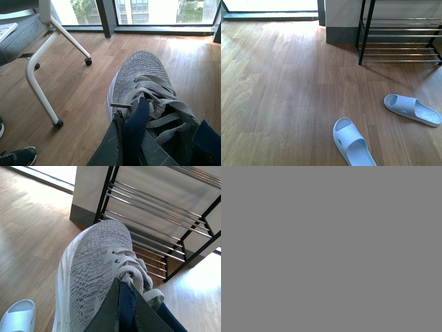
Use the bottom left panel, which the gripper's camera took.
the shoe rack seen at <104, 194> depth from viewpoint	56.2 cm
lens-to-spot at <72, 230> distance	85.3 cm
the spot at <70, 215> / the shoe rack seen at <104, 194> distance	44.0 cm
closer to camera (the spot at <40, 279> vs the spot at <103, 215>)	The spot at <40, 279>
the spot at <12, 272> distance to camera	57.9 cm
